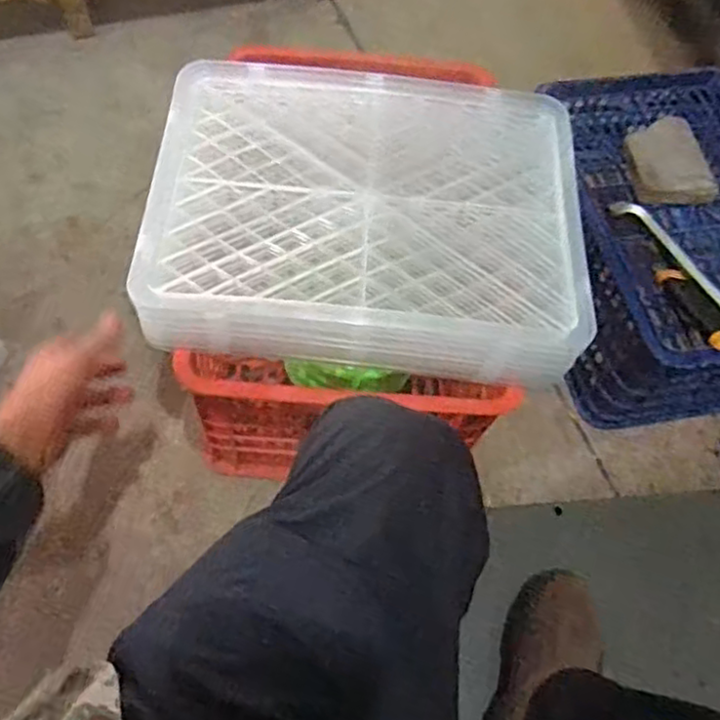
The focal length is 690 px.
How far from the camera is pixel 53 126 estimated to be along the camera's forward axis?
3.547 feet

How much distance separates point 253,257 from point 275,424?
18.4 centimetres

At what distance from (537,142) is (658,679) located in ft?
2.035

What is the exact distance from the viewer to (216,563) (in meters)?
0.433

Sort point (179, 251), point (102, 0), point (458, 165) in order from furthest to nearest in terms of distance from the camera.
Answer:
point (102, 0), point (458, 165), point (179, 251)

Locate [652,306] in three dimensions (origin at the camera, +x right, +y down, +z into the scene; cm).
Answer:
(35.6, -6.7, 87.5)

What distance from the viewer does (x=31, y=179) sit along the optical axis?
3.428ft

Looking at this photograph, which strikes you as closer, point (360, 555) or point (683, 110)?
point (360, 555)

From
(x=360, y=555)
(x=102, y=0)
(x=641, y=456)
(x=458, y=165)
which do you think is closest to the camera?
(x=360, y=555)

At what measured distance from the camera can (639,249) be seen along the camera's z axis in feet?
2.925

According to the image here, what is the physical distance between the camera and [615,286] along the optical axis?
897 millimetres

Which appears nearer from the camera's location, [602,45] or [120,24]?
[120,24]

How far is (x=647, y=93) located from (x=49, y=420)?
3.116 ft

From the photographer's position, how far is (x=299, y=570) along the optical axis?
41.7 centimetres

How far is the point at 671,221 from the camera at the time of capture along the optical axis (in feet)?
3.100

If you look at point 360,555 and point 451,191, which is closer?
point 360,555

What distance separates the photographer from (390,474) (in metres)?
0.432

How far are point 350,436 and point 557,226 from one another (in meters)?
0.346

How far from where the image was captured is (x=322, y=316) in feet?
1.982

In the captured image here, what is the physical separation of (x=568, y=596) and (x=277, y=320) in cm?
45.4

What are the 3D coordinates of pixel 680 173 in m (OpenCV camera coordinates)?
(0.408, -0.241, 0.908)

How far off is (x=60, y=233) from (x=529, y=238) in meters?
0.711

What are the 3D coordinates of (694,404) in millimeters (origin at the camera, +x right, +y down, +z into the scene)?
(445, 58, 965)
